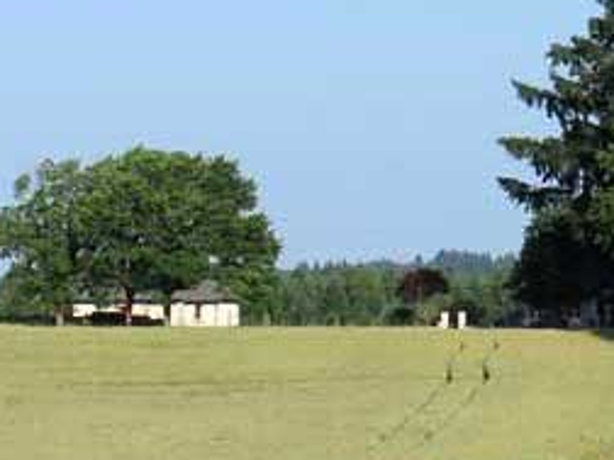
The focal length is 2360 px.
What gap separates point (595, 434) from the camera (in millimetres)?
62517

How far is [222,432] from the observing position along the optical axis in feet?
209

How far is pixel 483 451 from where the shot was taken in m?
58.7

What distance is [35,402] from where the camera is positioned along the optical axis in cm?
7261

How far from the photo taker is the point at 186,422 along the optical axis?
66564 mm

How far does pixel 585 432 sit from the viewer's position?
63104mm

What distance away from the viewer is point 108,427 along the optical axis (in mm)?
65093

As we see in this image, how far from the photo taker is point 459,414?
225 ft
